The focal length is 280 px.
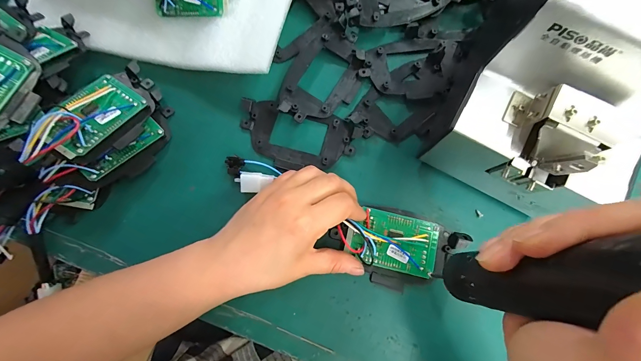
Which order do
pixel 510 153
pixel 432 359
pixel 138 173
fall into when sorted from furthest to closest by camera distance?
pixel 138 173
pixel 432 359
pixel 510 153

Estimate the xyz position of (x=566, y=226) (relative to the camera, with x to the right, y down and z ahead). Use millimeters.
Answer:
(105, 20, 118)

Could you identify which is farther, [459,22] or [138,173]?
[459,22]

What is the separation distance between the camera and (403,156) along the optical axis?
276 millimetres

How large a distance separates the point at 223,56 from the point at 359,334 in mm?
290

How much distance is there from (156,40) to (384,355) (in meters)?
0.39

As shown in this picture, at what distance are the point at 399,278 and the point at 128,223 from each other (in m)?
0.27

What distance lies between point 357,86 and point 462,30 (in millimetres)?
132

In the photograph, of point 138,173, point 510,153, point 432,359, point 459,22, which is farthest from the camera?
point 459,22

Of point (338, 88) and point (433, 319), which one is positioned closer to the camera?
point (433, 319)

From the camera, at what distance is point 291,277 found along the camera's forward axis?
0.22 meters

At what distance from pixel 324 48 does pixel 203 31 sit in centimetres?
12.8

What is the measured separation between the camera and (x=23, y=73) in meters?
0.24

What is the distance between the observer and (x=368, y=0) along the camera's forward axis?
0.29m

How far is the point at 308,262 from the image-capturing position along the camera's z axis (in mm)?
223

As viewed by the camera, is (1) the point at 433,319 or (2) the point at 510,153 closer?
(2) the point at 510,153

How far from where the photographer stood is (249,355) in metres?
0.32

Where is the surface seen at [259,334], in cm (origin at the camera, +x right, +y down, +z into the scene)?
(-5.3, 13.6, 24.5)

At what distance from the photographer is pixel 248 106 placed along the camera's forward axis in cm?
28.2

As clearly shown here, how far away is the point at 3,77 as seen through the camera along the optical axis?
23.0 cm

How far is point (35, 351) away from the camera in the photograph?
0.20 m

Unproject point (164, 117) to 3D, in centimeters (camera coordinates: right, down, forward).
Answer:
(-16.1, -6.5, 28.5)

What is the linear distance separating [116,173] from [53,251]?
9.2cm
